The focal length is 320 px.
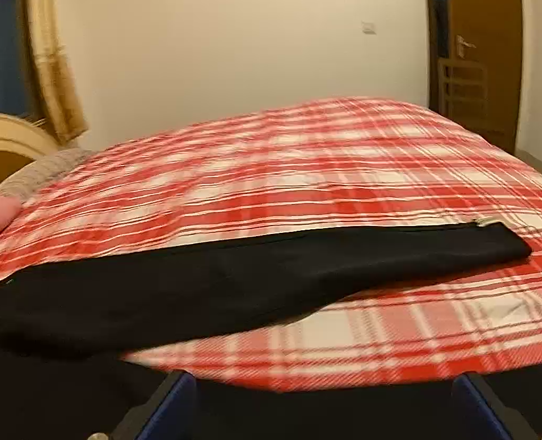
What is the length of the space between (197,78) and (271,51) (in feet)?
1.76

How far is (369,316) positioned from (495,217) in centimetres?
26.5

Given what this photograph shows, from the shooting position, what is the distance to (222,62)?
2063mm

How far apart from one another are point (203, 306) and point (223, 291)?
0.087 feet

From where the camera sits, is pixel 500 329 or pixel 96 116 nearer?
pixel 500 329

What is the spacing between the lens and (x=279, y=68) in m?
2.08

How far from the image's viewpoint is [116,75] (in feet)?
6.75

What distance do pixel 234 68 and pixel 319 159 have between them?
5.787 feet

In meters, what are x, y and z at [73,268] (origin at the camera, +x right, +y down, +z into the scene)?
(-0.316, 0.059, 0.442)

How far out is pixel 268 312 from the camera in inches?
11.28

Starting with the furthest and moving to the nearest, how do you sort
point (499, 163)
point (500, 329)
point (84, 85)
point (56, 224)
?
point (84, 85), point (56, 224), point (499, 163), point (500, 329)

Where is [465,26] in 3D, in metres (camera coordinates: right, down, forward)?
(1.233, -1.441, 1.653)

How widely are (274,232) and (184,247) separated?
12.2 centimetres

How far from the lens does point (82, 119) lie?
1.69 metres

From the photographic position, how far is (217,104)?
2.20 m

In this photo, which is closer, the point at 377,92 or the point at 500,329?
the point at 500,329

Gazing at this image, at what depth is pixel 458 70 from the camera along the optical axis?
1782mm

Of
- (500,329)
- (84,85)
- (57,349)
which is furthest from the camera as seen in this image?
(84,85)

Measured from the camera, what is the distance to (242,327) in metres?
0.27

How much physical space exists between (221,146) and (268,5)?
5.308ft

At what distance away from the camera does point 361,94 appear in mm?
2152

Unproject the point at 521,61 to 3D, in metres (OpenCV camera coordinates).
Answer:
(1.865, -1.413, 1.779)
